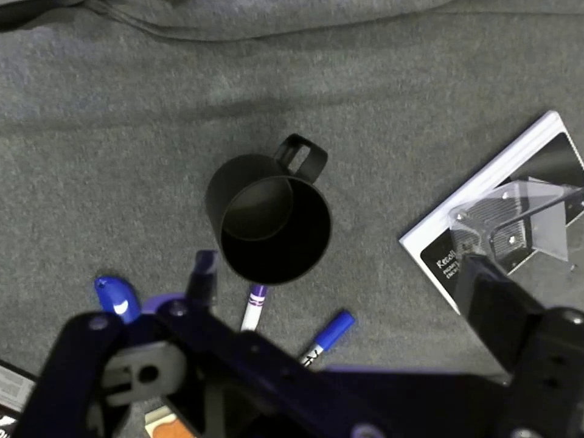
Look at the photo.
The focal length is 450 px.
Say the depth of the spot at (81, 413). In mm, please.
77 millimeters
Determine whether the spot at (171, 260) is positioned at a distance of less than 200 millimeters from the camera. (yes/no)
no
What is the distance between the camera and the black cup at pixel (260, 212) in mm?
387 millimeters
